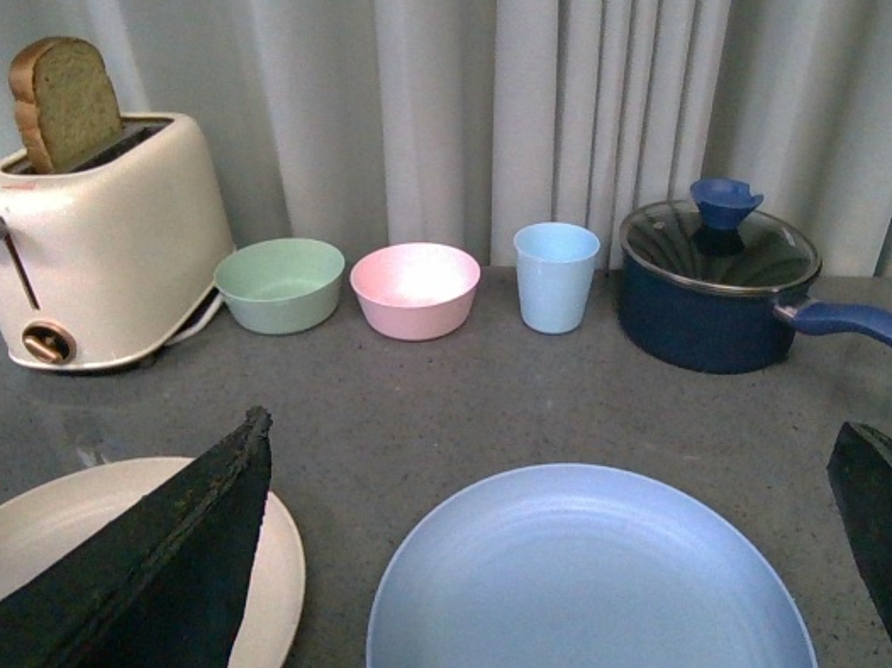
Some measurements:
whats the distance to the cream plate at x=24, y=534 from the gripper fingers
[A] 42.2cm
[B] 62.6cm
A
